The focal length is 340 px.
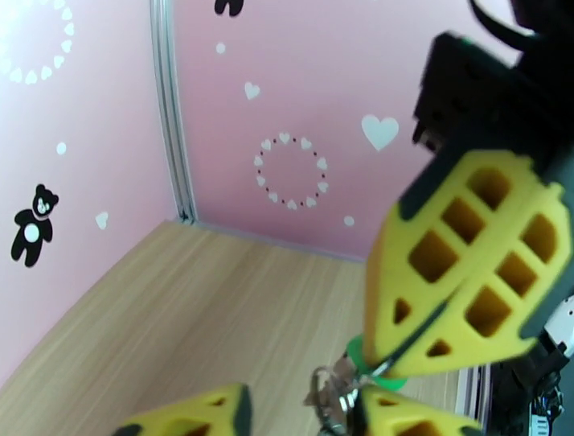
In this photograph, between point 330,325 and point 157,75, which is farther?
point 157,75

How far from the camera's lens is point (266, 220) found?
2.622ft

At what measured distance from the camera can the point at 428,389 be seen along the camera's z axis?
0.396m

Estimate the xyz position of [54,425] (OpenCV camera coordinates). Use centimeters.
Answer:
(-36.2, 30.7, 33.0)

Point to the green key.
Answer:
(357, 354)

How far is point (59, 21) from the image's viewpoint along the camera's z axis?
41.2cm

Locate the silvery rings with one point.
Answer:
(330,390)

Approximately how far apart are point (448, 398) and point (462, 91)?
0.442 metres

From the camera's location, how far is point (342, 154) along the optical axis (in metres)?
0.645

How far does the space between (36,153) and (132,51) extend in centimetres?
30.9

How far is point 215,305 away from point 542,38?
576 mm

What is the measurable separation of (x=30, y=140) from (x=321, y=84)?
548 mm

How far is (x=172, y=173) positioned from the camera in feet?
2.673

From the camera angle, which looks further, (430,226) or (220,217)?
(220,217)

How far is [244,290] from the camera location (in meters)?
0.594

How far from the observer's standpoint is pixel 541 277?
6.1 cm

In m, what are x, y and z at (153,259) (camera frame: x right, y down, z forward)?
(-0.288, 0.086, 0.680)

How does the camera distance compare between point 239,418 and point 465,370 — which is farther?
point 465,370

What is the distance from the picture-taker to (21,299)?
1.447 feet
